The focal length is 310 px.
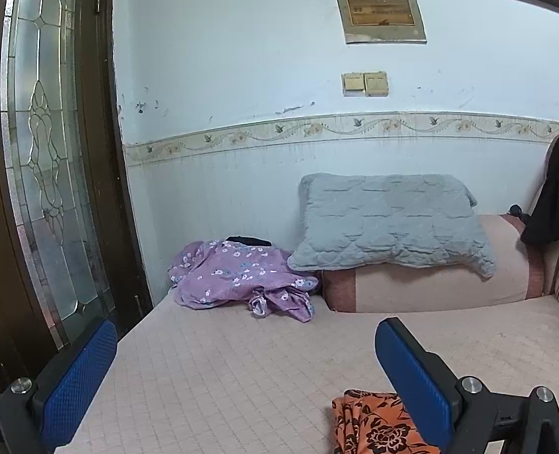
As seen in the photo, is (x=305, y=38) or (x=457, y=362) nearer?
(x=457, y=362)

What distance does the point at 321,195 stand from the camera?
3.317 ft

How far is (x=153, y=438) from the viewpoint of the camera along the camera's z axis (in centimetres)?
42.9

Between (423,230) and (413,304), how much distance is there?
22.7 cm

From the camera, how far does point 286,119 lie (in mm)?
1124

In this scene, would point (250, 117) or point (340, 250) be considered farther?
point (250, 117)

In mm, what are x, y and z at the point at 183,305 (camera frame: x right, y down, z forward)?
(-307, 256, 934)

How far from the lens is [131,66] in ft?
3.861

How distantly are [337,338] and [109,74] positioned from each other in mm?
1344

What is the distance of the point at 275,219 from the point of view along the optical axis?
4.058 feet

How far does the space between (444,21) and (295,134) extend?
2.651 feet

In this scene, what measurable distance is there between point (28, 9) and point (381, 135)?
1.412 metres

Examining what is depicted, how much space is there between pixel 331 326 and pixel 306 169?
0.603 m

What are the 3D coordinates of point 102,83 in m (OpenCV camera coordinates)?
(-0.744, -0.634, 1.058)

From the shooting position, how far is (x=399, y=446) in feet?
1.188

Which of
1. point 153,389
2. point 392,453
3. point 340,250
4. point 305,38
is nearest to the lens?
point 392,453

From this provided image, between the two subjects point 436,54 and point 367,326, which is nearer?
point 367,326

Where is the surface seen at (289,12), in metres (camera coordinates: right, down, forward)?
(0.066, -0.851, 1.002)

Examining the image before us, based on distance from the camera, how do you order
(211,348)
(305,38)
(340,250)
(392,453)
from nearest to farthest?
(392,453) < (211,348) < (340,250) < (305,38)

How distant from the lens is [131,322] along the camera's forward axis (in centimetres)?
122.7

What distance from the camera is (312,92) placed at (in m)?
1.078

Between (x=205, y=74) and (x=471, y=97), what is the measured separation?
3.535ft

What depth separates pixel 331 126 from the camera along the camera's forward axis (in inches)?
43.19
